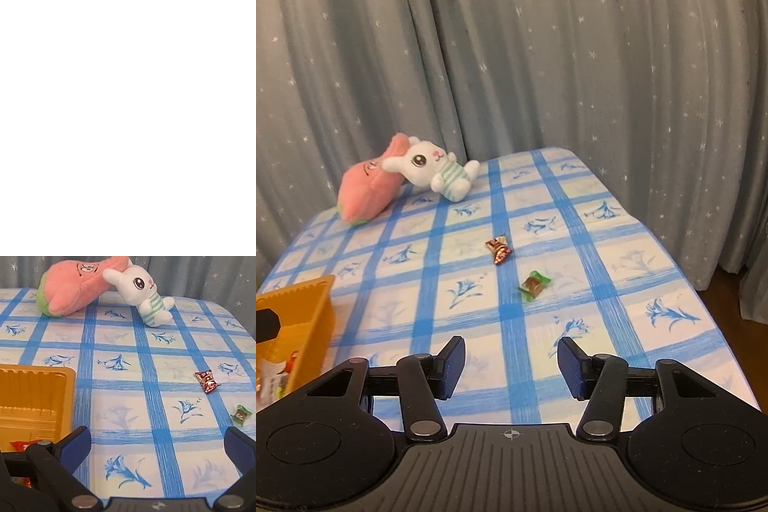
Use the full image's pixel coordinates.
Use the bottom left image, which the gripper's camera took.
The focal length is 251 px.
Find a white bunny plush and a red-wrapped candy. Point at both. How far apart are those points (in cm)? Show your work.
White bunny plush: at (145, 295), depth ≈ 55.6 cm
Red-wrapped candy: at (207, 382), depth ≈ 46.9 cm
Difference across the image ≈ 23.0 cm
Depth difference = 55.6 - 46.9 = 8.7 cm
Distance = √(difference across the image² + depth difference²) = √(23.0² + 8.7²) = 24.6 cm
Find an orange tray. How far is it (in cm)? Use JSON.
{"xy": [7, 372], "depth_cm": 31.8}
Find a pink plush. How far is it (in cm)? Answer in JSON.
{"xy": [78, 288], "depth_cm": 52.5}
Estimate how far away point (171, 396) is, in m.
0.437
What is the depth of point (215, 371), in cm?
51.8
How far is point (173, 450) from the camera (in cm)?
34.9
